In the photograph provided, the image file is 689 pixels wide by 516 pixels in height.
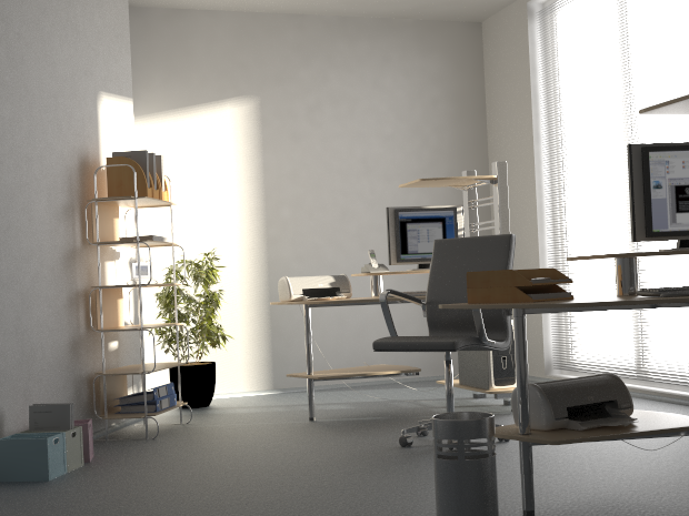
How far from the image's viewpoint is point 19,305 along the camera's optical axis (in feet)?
16.4

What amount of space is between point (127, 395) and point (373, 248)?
2721 mm

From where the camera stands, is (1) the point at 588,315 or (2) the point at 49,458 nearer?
(2) the point at 49,458

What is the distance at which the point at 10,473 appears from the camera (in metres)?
4.50

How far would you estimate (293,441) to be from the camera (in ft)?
17.2

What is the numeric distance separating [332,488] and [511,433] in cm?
91

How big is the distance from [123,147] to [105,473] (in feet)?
8.46

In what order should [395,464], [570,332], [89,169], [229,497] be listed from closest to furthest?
1. [229,497]
2. [395,464]
3. [89,169]
4. [570,332]

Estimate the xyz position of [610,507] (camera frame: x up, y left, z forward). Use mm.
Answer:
(-873, -929, 3398)

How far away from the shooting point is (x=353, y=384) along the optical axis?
7.87 meters

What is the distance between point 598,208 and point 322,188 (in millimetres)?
2174

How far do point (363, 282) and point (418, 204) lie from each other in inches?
31.5

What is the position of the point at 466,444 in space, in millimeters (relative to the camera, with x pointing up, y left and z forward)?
(-602, -393, 3157)

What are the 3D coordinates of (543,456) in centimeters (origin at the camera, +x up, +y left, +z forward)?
(-90, -90, 442)

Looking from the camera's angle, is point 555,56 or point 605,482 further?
point 555,56

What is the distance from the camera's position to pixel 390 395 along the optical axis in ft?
23.4

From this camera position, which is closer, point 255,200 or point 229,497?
point 229,497

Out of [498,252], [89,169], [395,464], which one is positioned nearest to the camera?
[395,464]

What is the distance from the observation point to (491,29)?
8.19 meters

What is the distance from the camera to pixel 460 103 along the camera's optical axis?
27.1 feet

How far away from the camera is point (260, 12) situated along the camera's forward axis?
7.79 m

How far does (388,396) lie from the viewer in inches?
278

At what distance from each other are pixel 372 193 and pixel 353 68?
102 centimetres
